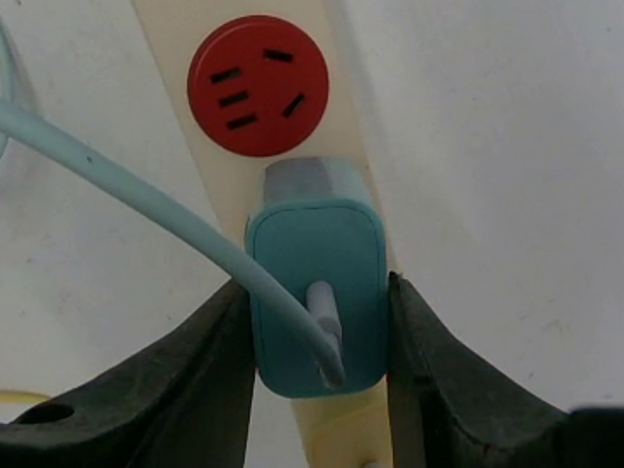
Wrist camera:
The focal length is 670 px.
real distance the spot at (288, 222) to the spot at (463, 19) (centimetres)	11.6
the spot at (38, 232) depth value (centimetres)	20.6
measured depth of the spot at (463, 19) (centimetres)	20.7
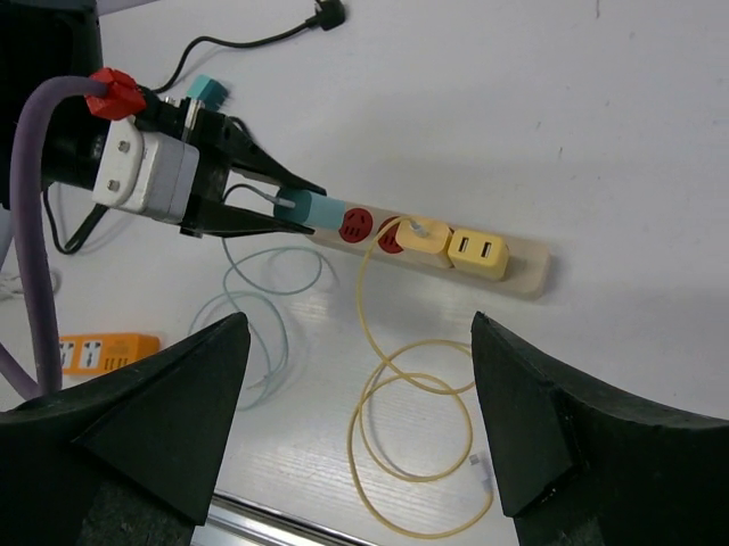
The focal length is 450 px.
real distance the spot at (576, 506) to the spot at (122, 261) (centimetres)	66.2
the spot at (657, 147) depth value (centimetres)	38.5
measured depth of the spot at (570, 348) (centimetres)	36.8
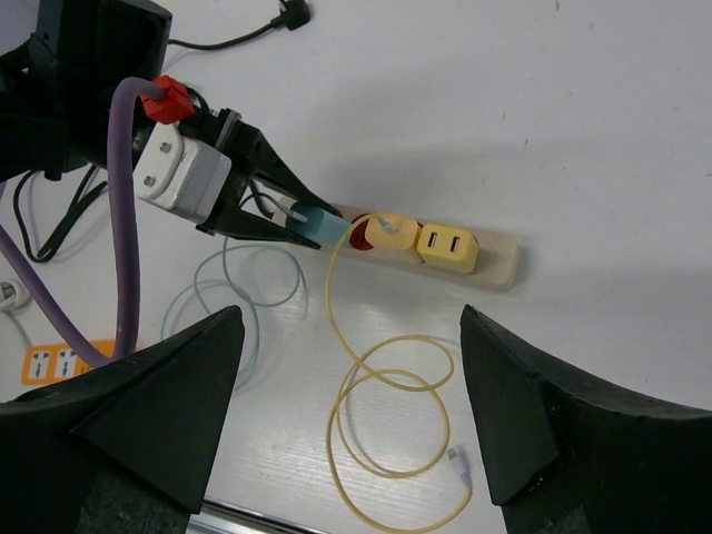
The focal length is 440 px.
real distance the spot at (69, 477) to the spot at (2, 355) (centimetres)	74.0
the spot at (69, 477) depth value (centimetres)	6.5
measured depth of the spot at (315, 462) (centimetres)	40.8
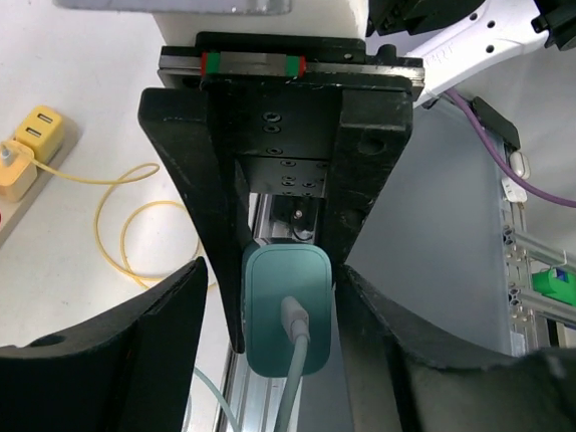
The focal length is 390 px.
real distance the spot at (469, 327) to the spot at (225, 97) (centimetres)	66.9
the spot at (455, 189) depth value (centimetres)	75.5
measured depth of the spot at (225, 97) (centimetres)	11.1
